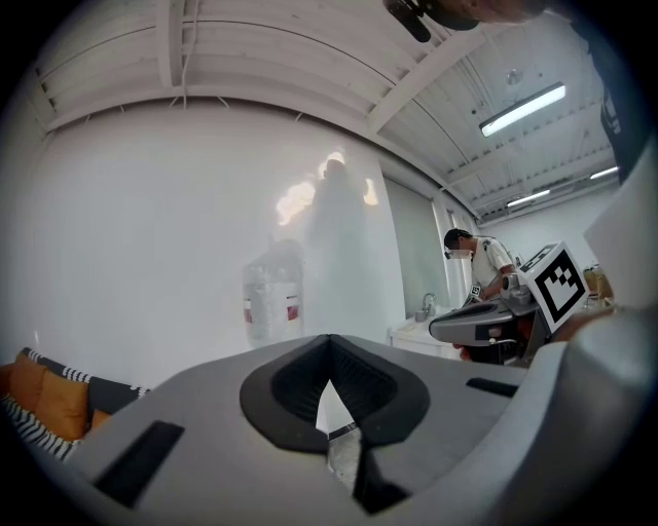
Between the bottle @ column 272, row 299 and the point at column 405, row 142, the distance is 237 cm.
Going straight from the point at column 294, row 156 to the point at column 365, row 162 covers 79 cm.
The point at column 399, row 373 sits 6 cm from the camera.
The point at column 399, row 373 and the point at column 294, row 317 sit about 63 cm from each other.
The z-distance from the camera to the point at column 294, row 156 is 108 cm.
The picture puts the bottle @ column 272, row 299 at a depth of 58 cm.
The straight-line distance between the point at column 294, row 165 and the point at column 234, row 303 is 103 cm.
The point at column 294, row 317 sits 63 cm from the camera.
